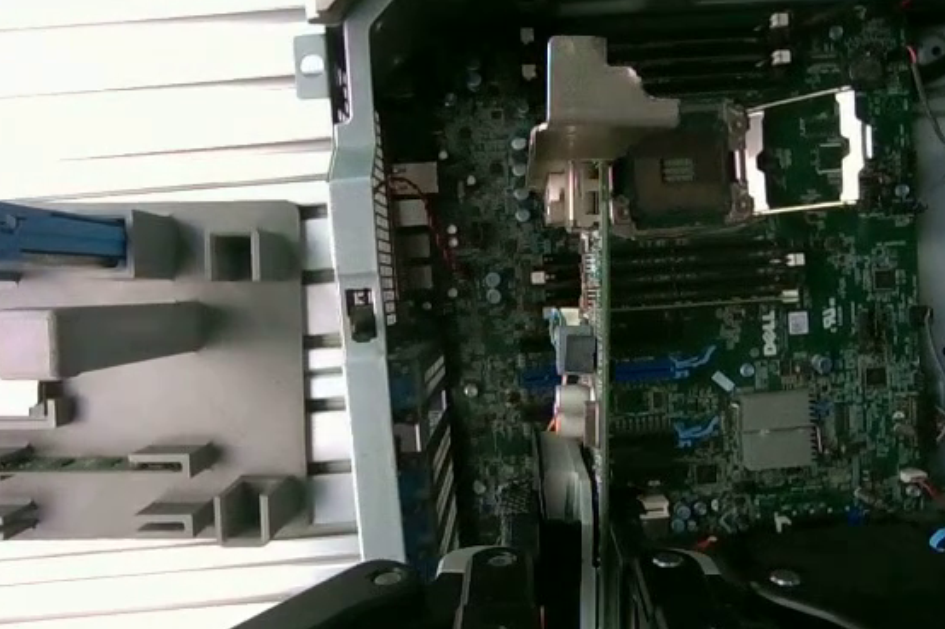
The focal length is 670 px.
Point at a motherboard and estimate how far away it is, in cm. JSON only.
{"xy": [759, 333], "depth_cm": 40.1}
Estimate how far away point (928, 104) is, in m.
0.378
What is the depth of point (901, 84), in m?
0.395
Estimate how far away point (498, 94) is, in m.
0.390
